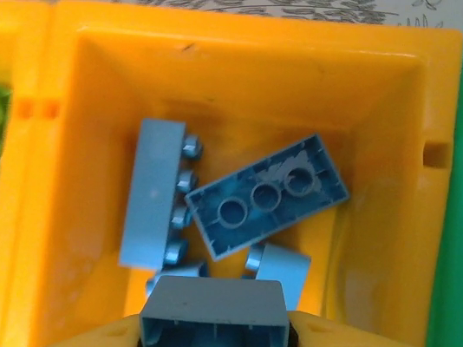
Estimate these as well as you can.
Operator: Sweeping the small blue lego at [157, 214] farther from the longer blue lego at [290, 186]: fingers go on which side of the small blue lego at [157, 214], left or right, in the camera view?
Robot: right
Operator: If the wrist camera were aimed at the small blue lego at [157, 214], which way should it pan to aim at the longer blue lego at [290, 186], right or left?
Robot: right
